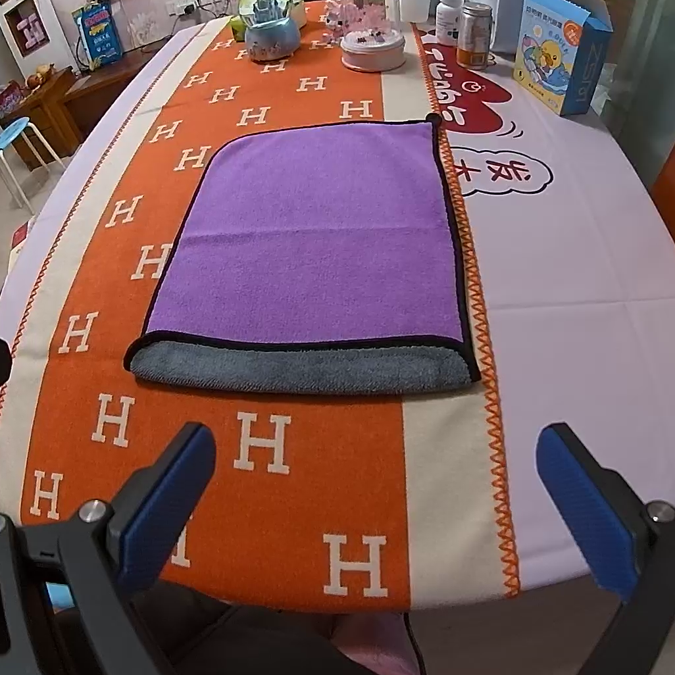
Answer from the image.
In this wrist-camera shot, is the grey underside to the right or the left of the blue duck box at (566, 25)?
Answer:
left
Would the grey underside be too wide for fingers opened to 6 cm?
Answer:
nope
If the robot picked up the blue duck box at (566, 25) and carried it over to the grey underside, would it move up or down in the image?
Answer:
down
